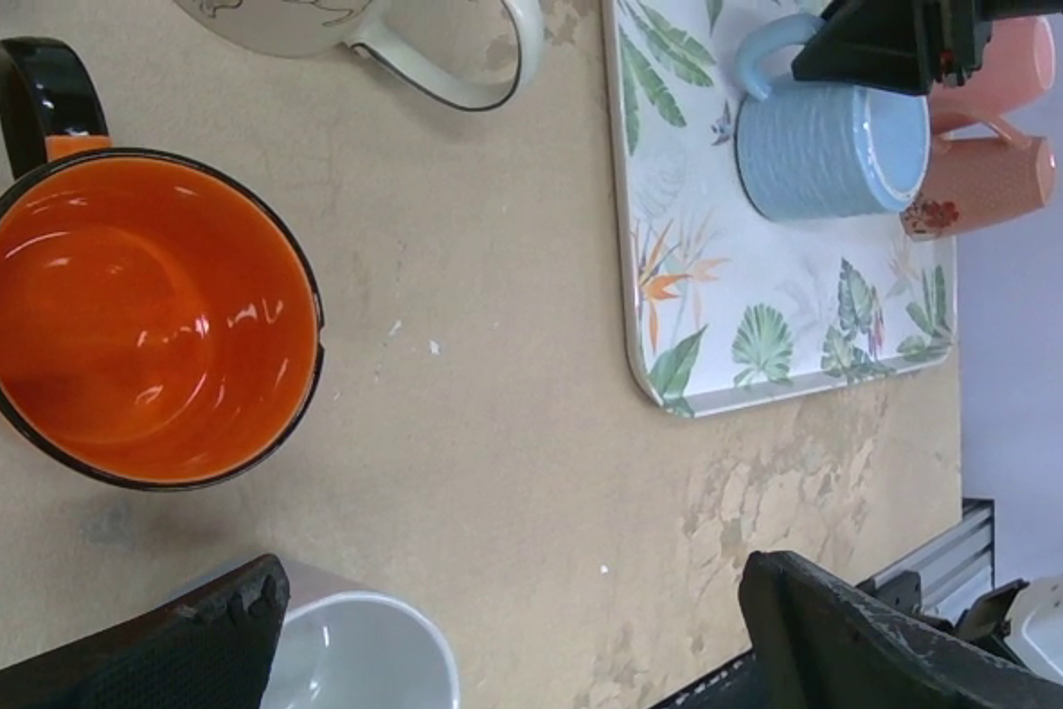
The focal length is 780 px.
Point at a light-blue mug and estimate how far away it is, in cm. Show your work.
Position in the image: (831, 139)
Endpoints: (737, 119), (926, 114)
Apparent size = sqrt((926 - 737)**2 + (119 - 114)**2) = 189 px
True size ~ 11.5 cm
Depth = focal length * true size / apparent size = 780 * 11.5 / 189 = 47.5 cm
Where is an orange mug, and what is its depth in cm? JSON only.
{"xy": [137, 279], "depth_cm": 26.5}
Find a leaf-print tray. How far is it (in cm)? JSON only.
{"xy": [779, 310], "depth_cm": 53.9}
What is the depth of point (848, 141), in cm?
44.4
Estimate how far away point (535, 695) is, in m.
0.410
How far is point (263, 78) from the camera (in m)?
0.298
